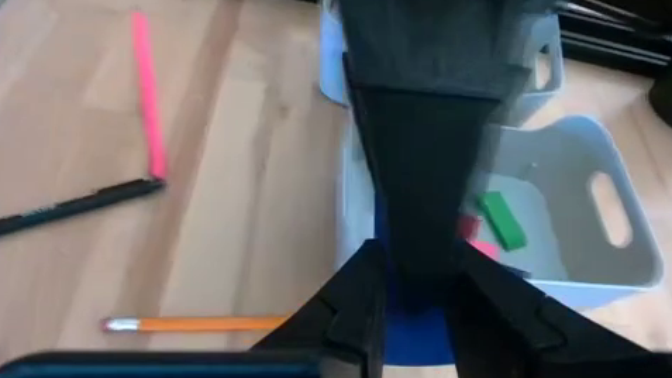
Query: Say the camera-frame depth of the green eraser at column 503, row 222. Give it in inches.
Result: 14 in.
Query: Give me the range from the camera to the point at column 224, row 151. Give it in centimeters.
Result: 34 cm.
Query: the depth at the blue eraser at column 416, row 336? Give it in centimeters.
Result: 10 cm.
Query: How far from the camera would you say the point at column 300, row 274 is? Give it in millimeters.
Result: 302 mm.
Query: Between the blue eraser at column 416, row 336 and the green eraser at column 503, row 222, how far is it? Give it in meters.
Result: 0.27 m.
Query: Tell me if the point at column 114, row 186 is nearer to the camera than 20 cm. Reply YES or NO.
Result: NO.
